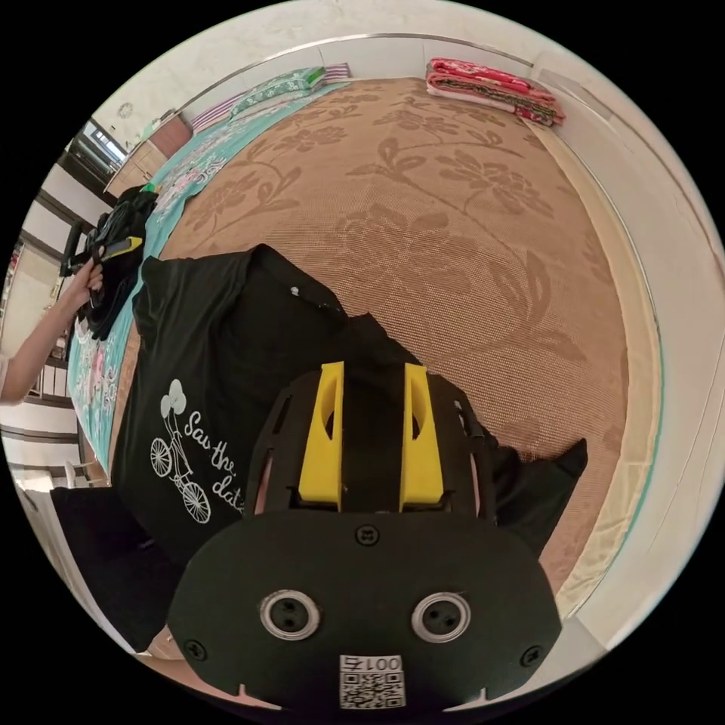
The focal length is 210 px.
depth of point (531, 271)
Roughly is fine. Reply in plain English.

Approximately 18 centimetres.

I want to know how far point (281, 287) is from the camera. Roughly is fine. Reply in plain English.

Depth: 21 centimetres.

Camera distance of point (552, 401)? Roughly is fine. Reply in plain English.

The depth is 16 centimetres.

Which is at less depth: point (406, 192) or point (382, 328)? Reply in plain English.

Point (382, 328) is the nearer one.

What depth does the camera see point (321, 183) at? Roughly is fine. Reply in plain English.

24 centimetres.

From where this photo was taken, how far away is point (280, 300)? Roughly is fine. Reply in plain English.

I'd estimate 21 centimetres.

Can you measure point (382, 328) to point (552, 401)? Roughly is fine. Reply in plain English.

Somewhere around 18 centimetres.

